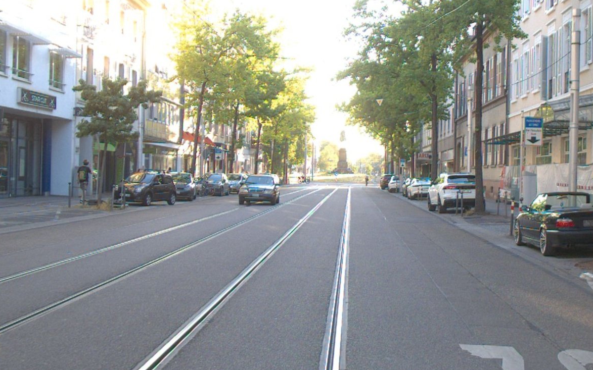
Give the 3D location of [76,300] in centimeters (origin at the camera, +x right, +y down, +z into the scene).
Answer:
(-248, 124, 949)

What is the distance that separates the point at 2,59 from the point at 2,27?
2.32m

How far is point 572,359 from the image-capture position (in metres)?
6.94

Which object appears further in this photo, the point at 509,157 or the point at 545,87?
the point at 509,157

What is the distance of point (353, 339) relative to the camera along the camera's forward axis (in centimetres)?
746

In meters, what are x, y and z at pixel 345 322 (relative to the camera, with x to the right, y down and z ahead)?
(0.50, 1.33, 8.30)

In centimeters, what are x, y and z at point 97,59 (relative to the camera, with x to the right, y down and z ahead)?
(-1054, -636, 4409)

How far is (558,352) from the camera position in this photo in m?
7.12

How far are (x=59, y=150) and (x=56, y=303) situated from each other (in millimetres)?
32966

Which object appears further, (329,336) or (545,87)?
(545,87)

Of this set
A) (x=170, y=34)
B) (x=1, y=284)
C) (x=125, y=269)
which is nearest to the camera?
(x=1, y=284)

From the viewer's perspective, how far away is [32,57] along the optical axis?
35682mm

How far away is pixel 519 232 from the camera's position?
64.3ft

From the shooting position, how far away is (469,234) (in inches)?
853

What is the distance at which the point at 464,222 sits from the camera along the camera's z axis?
1097 inches

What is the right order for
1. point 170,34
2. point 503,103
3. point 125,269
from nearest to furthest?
point 125,269
point 503,103
point 170,34

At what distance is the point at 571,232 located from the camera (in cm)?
1603

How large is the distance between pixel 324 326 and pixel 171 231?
502 inches

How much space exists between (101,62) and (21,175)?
7.58 meters

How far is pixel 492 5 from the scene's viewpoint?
2899 cm

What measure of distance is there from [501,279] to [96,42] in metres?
35.8

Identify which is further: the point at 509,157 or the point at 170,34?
the point at 170,34

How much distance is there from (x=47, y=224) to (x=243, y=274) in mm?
12954
